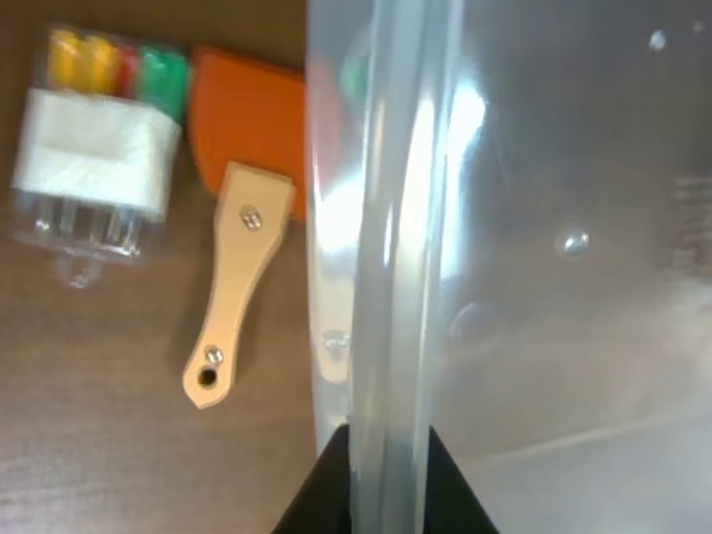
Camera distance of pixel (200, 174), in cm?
about 31 cm
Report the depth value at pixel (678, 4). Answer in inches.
about 12 in
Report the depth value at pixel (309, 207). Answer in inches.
about 12 in
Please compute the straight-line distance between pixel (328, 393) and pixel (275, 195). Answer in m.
about 0.11 m
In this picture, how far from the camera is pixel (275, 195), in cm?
about 29 cm
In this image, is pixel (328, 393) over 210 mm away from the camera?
yes
